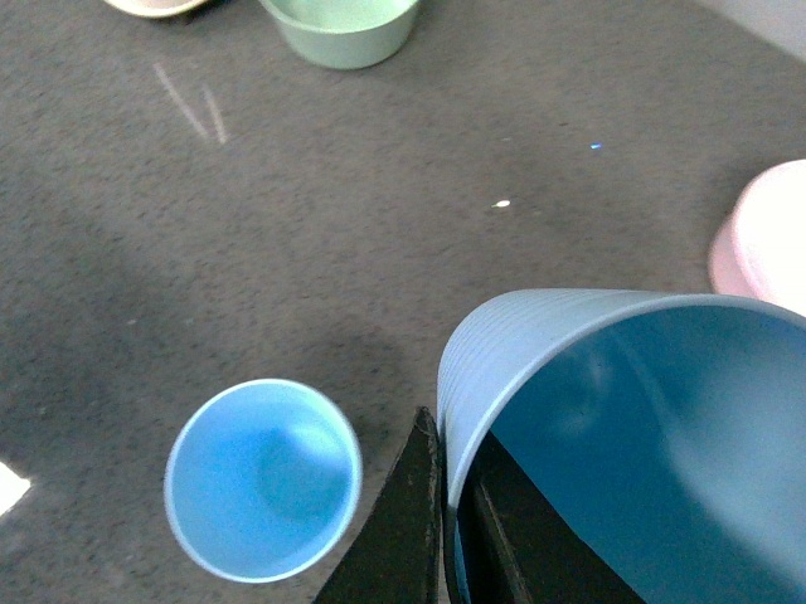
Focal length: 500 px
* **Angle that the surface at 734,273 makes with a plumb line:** 13 deg
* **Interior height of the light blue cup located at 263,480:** 8cm
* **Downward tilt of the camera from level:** 69 deg
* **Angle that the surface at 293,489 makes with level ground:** 4 deg
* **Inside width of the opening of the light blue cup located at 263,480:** 7cm
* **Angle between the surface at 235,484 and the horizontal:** 77 deg
